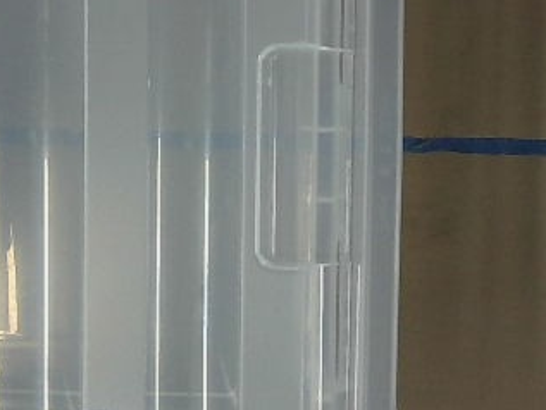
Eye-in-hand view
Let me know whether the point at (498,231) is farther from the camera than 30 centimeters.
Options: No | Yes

Yes

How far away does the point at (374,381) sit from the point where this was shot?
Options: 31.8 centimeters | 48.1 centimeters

31.8 centimeters

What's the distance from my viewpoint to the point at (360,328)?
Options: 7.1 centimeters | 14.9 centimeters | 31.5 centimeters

31.5 centimeters

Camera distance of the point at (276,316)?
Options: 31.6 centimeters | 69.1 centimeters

31.6 centimeters

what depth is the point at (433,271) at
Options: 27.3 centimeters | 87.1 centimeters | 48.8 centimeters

48.8 centimeters

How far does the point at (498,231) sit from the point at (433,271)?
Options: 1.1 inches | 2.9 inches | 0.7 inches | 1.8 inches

1.8 inches

